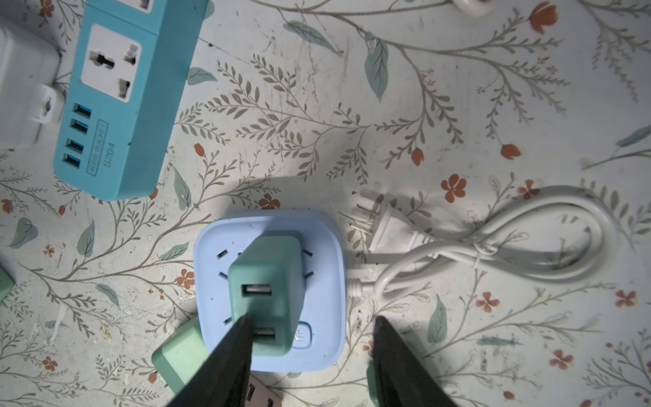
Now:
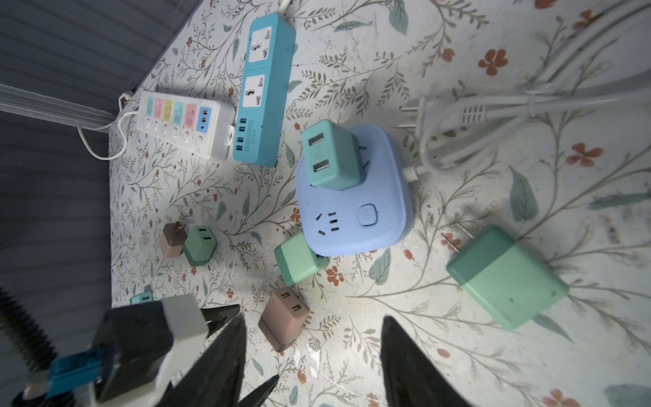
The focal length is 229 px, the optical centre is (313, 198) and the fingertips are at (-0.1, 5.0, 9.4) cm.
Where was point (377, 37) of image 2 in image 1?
[345, 81]
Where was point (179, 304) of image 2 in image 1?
out of view
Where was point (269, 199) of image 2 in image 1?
[136, 244]
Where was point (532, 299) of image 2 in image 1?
out of view
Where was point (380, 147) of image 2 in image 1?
[330, 260]
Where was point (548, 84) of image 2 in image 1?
[490, 244]
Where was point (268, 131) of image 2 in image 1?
[141, 152]
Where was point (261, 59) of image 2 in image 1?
[136, 8]
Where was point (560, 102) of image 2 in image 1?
[494, 267]
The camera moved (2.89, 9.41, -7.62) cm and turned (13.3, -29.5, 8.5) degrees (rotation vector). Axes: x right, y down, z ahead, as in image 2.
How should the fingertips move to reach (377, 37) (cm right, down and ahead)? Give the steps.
Same point in image 1: (345, 81)
Lens distortion: small
Without the rotation = (345, 81) rotated by (-13.3, 29.5, -8.5) degrees = (459, 113)
Parallax in x = 459 − 377 = 82 px
Pixels from centre = 459 − 313 = 146 px
Depth = (focal length × move right − pixels from centre × move ahead) ÷ parallax = (229 × 2.89 − 146 × (-7.62)) ÷ 82 = (661.81 − (-1112.52)) ÷ 82 = 1774.33 ÷ 82 = 21.6 cm
Right of the camera ≈ 6.1 cm
Down from the camera ≈ -14.2 cm
From the fingertips = (right, down, depth) − fingertips = (6.1, -14.2, 21.6) − (-0.1, 5.0, 9.4) = (6.2, -19.2, 12.2) cm
Is that point where the fingertips would close? no
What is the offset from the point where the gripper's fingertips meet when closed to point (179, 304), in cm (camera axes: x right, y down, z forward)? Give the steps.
Same point in image 1: out of view, so can't triangulate
Estimated depth ≈ 13.9 cm
Right of the camera ≈ -8.1 cm
Down from the camera ≈ 6.1 cm
From the fingertips = (right, down, depth) − fingertips = (-8.1, 6.1, 13.9) − (-0.1, 5.0, 9.4) = (-8.0, 1.1, 4.5) cm
Is that point where the fingertips would close? no
